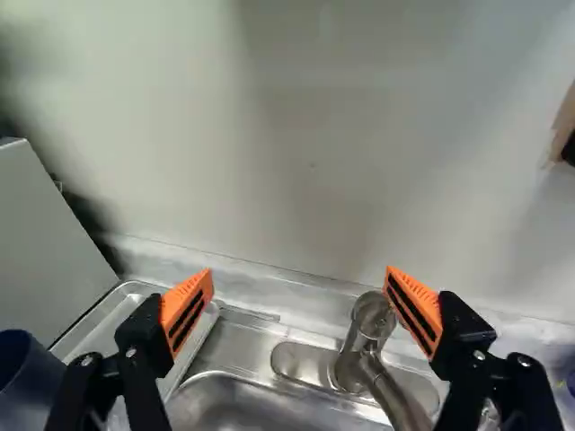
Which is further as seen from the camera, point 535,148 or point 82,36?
point 82,36

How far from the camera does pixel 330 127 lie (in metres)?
0.243

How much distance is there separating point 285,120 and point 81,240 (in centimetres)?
40.0

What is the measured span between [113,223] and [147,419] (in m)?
0.502

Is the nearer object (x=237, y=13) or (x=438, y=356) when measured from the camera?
(x=438, y=356)

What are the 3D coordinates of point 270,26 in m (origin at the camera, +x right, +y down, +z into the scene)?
(-0.024, -0.189, 0.203)

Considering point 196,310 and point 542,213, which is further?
point 542,213

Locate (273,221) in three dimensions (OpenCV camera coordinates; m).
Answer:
(-0.035, -0.004, 0.341)

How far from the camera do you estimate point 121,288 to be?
1.449ft

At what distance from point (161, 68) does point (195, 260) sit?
0.310 meters

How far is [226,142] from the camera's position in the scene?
28.2 cm

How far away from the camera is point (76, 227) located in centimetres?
35.3

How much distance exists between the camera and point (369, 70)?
0.205 meters

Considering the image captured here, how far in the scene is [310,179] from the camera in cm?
28.4

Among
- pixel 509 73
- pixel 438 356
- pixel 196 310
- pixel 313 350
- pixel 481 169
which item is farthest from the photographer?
pixel 313 350

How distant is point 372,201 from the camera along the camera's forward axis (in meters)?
0.281

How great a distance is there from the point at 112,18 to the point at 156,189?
0.220 metres

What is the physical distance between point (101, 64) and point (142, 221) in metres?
0.259

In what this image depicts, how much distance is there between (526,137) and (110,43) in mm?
463

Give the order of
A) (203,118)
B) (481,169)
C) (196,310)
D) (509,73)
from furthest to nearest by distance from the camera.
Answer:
(203,118) → (481,169) → (509,73) → (196,310)

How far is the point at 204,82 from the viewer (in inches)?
9.70

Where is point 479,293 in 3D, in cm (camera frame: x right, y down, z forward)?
(28.0, 10.6, 32.4)

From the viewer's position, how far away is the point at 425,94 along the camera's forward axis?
20.5 centimetres
